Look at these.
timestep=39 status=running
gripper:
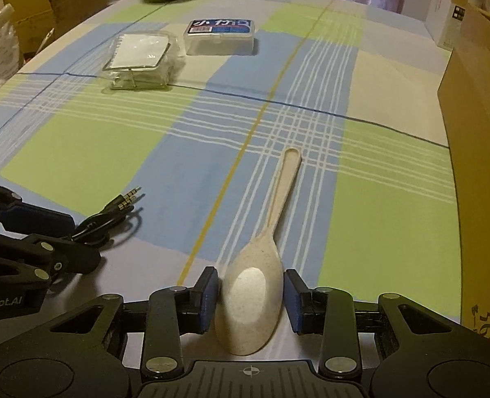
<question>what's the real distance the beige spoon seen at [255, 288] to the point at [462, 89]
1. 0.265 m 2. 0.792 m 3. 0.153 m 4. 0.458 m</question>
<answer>1.</answer>
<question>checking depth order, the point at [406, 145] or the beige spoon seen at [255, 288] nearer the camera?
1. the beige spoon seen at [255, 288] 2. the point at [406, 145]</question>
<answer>1.</answer>
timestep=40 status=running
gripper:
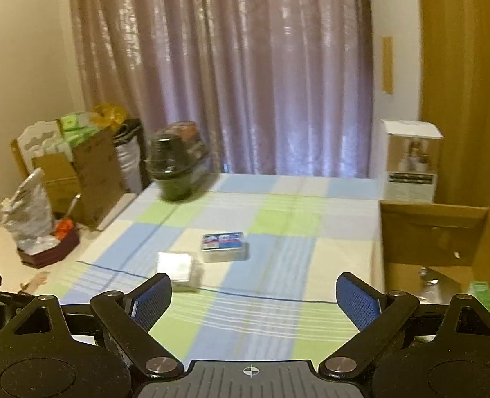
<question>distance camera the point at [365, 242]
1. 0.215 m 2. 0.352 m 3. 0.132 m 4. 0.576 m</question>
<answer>4.</answer>
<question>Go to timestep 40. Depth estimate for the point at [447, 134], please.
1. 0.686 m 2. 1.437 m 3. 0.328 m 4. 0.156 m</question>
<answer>1.</answer>
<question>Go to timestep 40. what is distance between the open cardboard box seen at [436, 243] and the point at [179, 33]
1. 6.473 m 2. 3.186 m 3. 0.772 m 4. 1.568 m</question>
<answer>4.</answer>
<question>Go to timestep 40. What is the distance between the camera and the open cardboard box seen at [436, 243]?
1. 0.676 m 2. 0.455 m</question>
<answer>2.</answer>
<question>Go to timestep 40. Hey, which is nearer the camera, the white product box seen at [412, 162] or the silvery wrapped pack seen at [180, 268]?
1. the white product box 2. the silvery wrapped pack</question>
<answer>2.</answer>
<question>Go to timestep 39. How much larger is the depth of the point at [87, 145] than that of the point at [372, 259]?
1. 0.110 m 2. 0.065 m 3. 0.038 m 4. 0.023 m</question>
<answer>2.</answer>
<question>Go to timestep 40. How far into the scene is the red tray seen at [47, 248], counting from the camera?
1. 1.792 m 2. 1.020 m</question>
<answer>2.</answer>
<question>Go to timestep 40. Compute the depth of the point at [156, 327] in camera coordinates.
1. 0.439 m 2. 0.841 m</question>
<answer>1.</answer>
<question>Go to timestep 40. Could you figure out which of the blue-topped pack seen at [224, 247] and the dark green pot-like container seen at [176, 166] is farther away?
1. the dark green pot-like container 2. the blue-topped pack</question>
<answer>1.</answer>
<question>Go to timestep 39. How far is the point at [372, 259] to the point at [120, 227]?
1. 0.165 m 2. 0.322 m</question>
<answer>1.</answer>
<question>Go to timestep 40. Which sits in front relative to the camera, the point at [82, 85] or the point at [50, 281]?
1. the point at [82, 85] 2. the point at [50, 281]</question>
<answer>2.</answer>
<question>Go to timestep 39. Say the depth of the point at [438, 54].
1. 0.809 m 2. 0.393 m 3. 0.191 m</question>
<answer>2.</answer>
